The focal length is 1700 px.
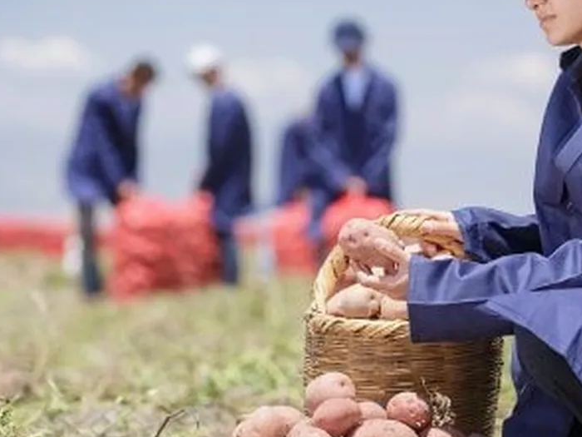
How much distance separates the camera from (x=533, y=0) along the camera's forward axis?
367cm

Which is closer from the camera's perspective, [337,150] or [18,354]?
[18,354]

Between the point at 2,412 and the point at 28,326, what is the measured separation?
19.0ft

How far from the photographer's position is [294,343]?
6.66 metres

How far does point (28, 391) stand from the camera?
5512 millimetres

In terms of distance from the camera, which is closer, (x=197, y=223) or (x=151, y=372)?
(x=151, y=372)

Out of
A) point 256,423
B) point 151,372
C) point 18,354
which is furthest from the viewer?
point 18,354

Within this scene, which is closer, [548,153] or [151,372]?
[548,153]

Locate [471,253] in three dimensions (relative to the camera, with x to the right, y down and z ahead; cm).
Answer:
(42, 8, 396)

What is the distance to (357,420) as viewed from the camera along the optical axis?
357 centimetres

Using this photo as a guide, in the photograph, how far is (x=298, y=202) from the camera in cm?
1753

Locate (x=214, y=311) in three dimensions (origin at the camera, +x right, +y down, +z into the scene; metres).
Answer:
(-0.44, 0.54, 9.87)

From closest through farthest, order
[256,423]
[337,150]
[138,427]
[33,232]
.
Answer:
[256,423] < [138,427] < [337,150] < [33,232]

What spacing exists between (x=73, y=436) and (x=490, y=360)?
1266mm

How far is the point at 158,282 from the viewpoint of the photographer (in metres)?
11.9

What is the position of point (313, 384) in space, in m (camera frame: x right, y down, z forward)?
(0.05, 0.36, 3.68)

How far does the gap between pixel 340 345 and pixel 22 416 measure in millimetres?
1344

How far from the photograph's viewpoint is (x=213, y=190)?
12.6 m

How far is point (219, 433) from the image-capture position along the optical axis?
4712 millimetres

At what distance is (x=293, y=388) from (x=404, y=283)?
189 cm

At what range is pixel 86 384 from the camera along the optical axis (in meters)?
5.90

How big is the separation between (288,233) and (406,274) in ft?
39.6

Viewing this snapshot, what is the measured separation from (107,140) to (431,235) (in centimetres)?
845
